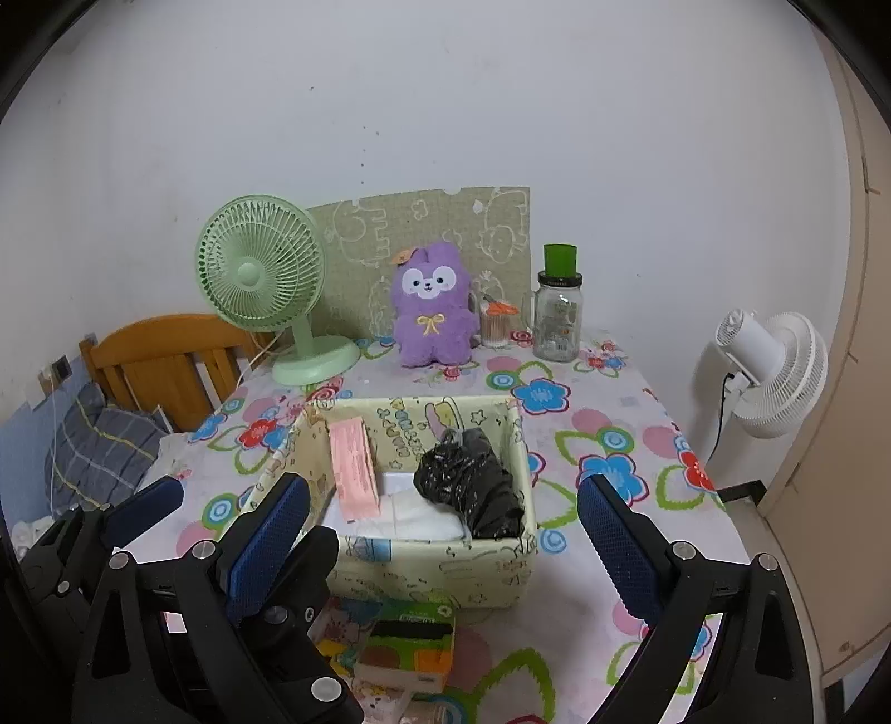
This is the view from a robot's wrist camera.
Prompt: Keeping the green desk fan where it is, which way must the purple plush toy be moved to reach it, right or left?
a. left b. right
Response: a.

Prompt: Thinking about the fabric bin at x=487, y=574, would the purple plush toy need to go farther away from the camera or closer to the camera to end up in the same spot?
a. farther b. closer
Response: b.

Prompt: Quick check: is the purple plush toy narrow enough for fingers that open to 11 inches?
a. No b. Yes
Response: b.

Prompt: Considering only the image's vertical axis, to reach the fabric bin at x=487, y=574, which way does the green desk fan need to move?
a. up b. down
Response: b.

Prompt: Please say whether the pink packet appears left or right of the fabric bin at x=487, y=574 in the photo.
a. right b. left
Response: b.

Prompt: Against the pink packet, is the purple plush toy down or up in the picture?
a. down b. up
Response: b.

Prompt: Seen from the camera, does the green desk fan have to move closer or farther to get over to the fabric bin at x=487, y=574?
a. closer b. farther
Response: a.

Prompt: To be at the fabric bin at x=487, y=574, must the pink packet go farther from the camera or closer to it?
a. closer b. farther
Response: a.

